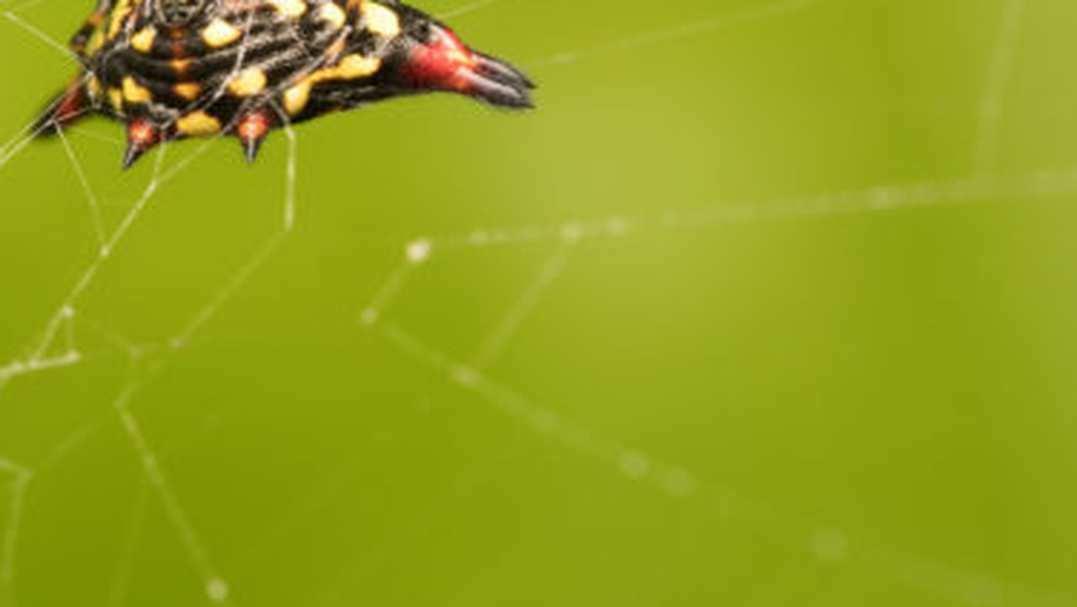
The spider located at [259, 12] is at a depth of 2.1 inches.
